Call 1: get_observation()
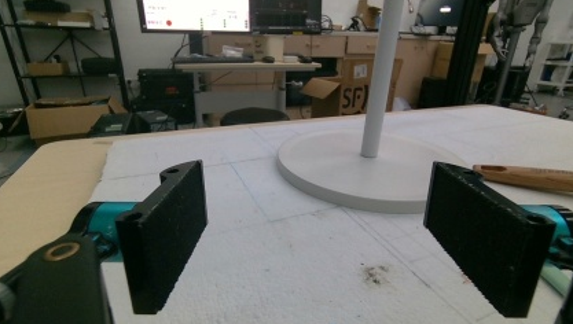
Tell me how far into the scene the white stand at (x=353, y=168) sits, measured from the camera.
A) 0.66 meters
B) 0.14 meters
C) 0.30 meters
C
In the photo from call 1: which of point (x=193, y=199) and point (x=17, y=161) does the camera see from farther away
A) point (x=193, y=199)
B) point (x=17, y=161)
B
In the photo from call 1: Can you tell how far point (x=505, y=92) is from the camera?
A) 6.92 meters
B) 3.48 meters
B
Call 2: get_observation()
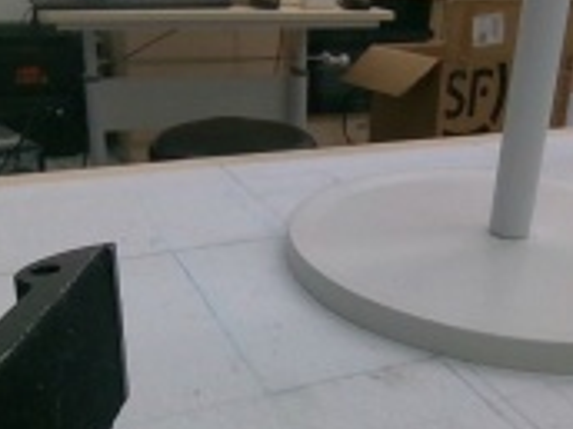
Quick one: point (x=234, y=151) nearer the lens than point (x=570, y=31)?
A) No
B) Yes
B
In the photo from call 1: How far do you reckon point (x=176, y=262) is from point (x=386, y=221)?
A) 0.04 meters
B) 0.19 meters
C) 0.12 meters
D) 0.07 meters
B
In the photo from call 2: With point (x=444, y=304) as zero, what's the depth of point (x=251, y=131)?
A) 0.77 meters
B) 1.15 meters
B
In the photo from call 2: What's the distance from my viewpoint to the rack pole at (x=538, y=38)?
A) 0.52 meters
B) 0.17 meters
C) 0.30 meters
C
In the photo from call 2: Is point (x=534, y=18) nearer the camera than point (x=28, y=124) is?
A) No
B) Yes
B
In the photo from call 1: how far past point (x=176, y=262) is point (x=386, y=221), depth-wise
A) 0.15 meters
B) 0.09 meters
A
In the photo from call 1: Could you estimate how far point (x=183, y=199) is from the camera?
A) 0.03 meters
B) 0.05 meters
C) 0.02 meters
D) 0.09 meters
D
